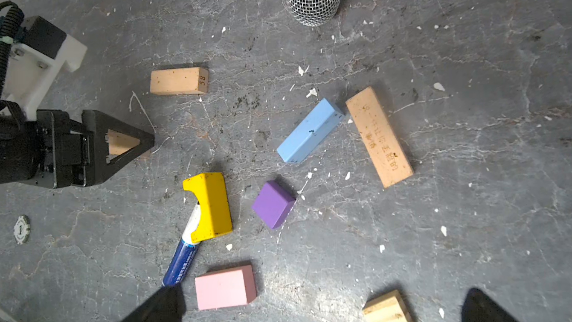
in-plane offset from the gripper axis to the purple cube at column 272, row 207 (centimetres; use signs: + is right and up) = -4, -8
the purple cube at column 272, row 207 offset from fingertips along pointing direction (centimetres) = 14
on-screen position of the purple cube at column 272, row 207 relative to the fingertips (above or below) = above
